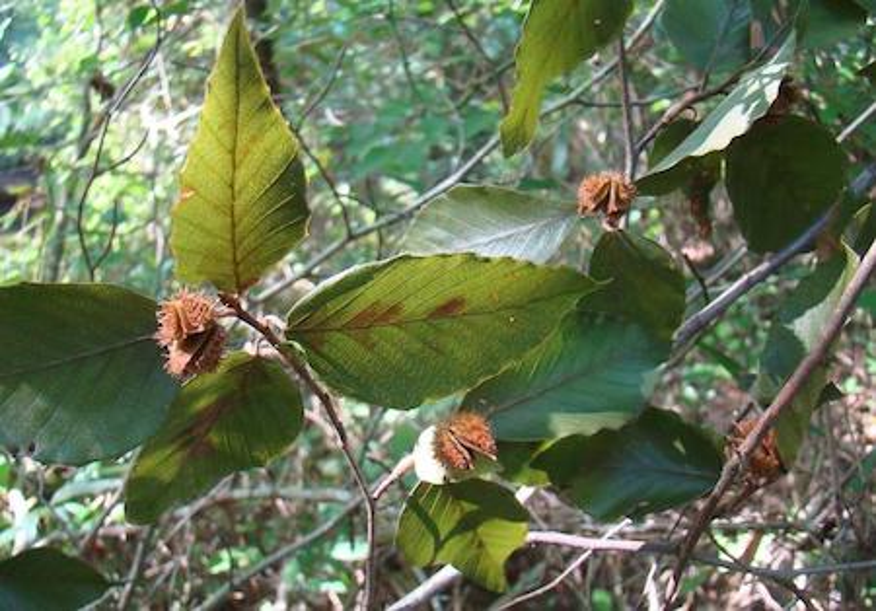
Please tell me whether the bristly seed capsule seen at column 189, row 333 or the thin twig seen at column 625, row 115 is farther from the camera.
The thin twig.

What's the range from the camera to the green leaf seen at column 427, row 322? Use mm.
382 mm.

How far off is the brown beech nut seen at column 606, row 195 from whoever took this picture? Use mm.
434 mm.

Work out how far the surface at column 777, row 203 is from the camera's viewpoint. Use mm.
475 mm.

